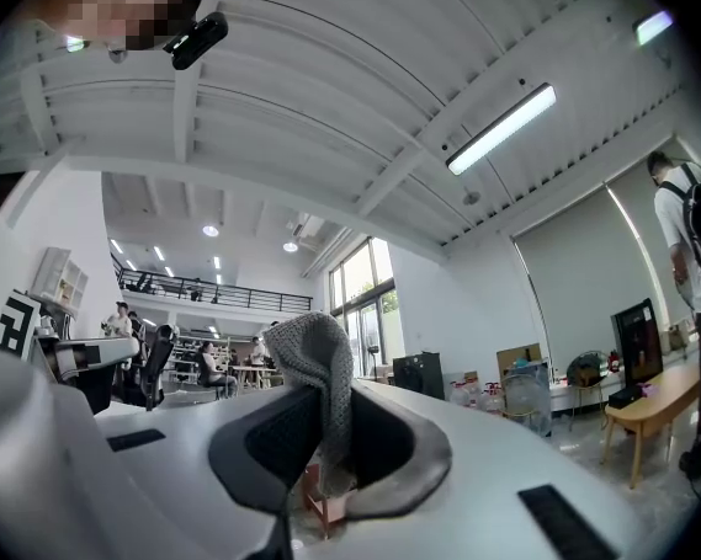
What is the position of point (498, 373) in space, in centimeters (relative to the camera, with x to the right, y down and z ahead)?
(212.8, 128.9, 210.1)

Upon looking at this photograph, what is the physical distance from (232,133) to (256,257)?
6.934 meters

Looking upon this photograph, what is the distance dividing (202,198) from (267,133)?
6.544 m

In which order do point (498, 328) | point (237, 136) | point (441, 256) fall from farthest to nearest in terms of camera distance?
1. point (441, 256)
2. point (498, 328)
3. point (237, 136)

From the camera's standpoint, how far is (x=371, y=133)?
4.676ft

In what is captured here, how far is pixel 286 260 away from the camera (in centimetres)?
814.7

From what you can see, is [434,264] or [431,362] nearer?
[431,362]

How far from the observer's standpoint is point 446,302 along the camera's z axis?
306.2cm

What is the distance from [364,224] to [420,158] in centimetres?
96.4

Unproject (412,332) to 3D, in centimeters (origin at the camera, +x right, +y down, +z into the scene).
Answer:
(122.4, 103.3, 351.1)

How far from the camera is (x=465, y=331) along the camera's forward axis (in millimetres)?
2691

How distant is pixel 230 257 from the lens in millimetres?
6790

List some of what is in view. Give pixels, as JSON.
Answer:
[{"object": "sink cabinet", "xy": [316, 501]}]

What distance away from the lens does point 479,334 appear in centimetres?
248.5

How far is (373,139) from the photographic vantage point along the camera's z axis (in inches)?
58.33

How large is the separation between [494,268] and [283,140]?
3.153 meters

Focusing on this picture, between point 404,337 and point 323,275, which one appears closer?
point 404,337

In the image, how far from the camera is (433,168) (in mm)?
1774
